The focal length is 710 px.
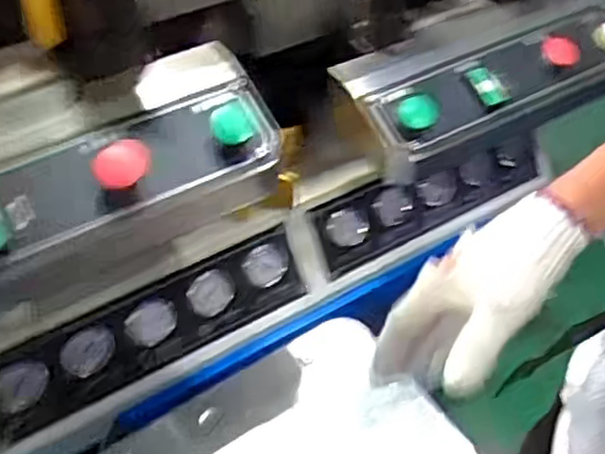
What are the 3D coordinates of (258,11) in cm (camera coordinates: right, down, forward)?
(-5.0, -24.8, 83.3)

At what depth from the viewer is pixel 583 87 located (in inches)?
35.79

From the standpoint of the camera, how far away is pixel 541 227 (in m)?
0.46

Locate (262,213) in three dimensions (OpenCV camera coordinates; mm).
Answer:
(-50, -17, 918)

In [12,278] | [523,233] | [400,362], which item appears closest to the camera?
[523,233]

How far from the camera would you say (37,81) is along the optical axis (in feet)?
2.24

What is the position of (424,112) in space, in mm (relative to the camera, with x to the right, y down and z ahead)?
(143, -133, 825)

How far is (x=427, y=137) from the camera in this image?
80.5cm

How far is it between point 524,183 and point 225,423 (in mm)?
627

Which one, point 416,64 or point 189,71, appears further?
point 416,64

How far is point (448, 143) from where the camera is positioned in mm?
826

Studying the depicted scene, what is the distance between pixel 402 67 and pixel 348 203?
223mm

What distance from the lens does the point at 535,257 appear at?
458mm

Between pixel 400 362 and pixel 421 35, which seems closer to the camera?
pixel 400 362

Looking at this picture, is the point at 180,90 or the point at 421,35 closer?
the point at 180,90

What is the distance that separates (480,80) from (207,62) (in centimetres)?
33.4

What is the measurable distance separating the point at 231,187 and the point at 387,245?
0.40 meters

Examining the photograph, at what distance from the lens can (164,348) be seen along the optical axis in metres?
0.89

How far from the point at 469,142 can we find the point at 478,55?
0.11 m

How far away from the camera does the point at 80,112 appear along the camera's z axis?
0.67 m

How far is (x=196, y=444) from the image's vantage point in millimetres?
750

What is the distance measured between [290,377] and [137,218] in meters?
0.29

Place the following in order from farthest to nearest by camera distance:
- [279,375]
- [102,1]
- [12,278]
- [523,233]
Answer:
1. [279,375]
2. [102,1]
3. [12,278]
4. [523,233]
